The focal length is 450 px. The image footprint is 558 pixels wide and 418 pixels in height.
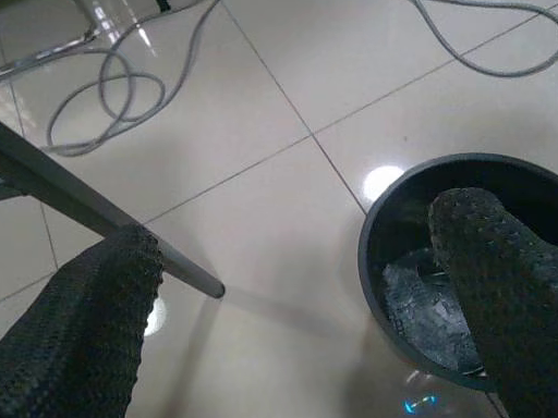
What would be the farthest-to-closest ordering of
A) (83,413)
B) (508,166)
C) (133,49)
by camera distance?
1. (133,49)
2. (508,166)
3. (83,413)

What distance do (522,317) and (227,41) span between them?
98.3 cm

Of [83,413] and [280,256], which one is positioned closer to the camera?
[83,413]

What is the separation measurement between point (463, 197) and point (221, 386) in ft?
2.189

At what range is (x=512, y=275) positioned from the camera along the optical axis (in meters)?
0.073

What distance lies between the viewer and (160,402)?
0.691 m

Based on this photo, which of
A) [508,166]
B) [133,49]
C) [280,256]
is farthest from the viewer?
[133,49]

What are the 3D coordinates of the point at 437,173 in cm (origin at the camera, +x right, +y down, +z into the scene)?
(17.9, -4.0, 50.7)

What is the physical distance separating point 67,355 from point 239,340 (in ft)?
2.224

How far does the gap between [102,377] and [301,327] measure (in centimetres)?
65.8

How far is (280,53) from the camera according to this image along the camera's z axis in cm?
92.6

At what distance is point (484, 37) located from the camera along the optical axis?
861mm

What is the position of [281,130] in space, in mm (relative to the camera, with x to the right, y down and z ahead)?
(5, -153, 858)

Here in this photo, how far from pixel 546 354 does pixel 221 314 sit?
698 mm

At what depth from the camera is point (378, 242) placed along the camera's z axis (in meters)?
0.556

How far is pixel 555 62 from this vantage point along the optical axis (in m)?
0.817

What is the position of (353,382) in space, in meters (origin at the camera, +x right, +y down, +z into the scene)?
(0.110, 0.257, 0.662)

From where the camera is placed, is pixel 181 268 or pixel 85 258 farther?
pixel 181 268

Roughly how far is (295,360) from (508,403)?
64.2 centimetres

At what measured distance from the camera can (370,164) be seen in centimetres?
80.4

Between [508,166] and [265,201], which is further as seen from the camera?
[265,201]

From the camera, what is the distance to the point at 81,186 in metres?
0.339

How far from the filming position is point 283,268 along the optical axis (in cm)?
75.0
